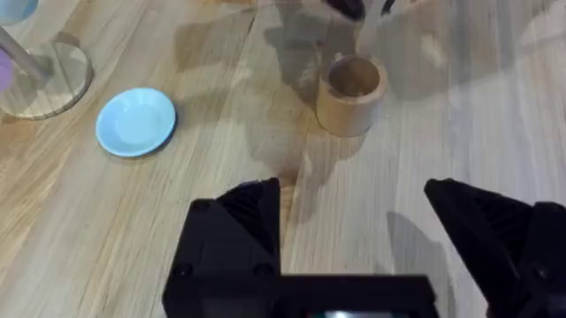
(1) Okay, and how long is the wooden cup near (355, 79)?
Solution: 74 millimetres
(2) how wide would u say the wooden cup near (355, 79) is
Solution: 51 millimetres
